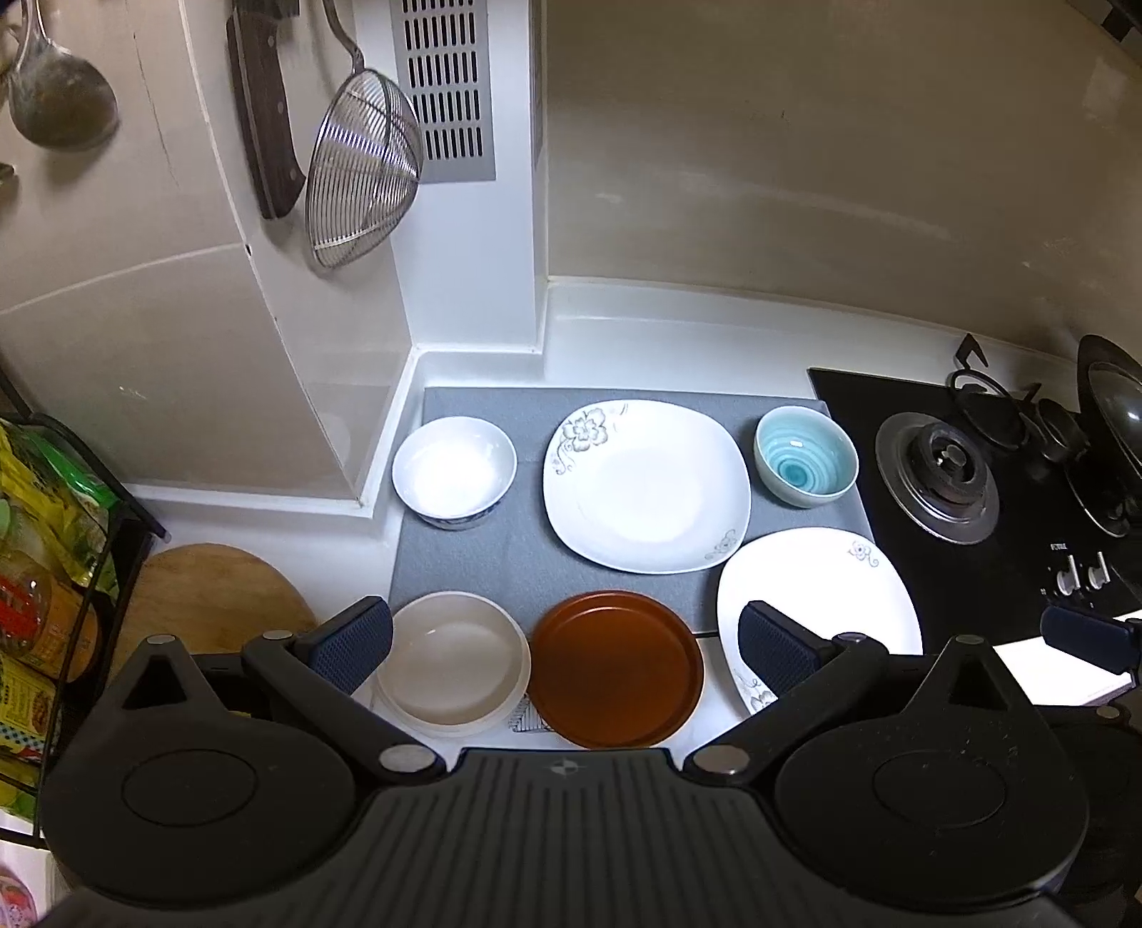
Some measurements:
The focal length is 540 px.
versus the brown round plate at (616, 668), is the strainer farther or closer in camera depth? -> Closer.
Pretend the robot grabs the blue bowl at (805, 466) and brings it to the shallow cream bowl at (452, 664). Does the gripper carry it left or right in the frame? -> Left.
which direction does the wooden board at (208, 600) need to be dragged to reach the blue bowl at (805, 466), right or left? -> Right.
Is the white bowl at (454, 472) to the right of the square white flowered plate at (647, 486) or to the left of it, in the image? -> Left.
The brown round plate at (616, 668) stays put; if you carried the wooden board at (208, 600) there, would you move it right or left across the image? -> Right.
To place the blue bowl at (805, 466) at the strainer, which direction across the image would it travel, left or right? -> Left.
